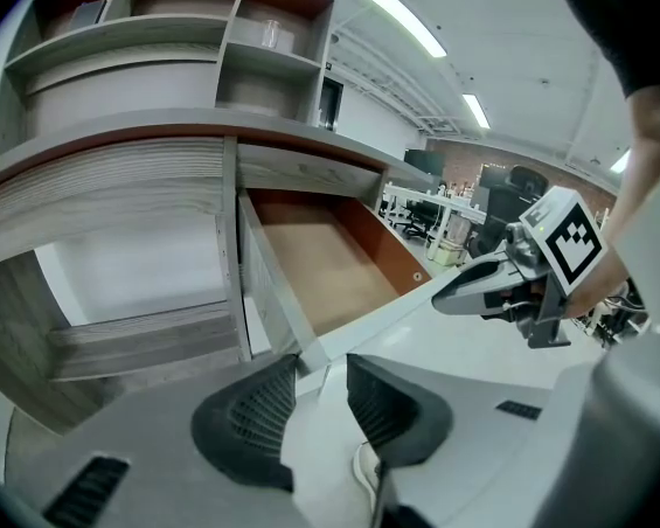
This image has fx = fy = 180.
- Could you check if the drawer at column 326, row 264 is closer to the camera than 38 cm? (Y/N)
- Y
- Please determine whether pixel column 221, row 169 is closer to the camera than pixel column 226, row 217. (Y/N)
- Y
